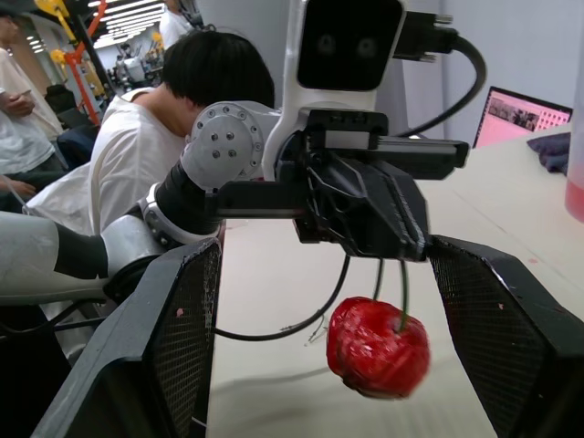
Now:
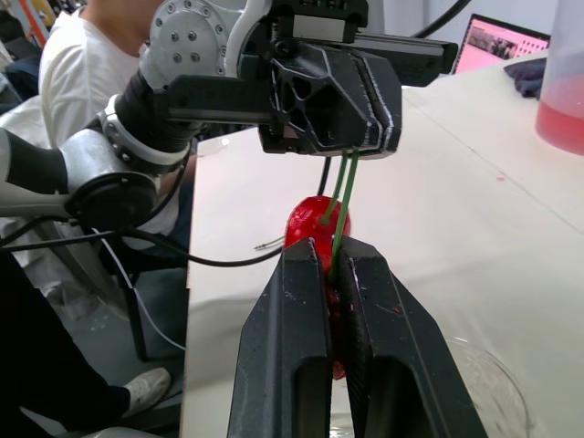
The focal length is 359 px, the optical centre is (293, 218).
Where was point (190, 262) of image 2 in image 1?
[216, 336]
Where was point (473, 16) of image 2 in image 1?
[491, 89]
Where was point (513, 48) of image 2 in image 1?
[534, 119]
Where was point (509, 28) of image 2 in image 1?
[529, 101]
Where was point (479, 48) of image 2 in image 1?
[500, 118]
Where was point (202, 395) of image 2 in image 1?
out of view
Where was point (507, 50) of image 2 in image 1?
[529, 122]
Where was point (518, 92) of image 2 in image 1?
[544, 167]
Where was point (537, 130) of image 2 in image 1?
[567, 207]
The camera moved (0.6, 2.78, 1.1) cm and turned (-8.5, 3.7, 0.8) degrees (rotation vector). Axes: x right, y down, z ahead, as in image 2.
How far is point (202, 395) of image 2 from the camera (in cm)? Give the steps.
Match in image 1: out of view, so can't triangulate
Depth ≈ 29.0 cm
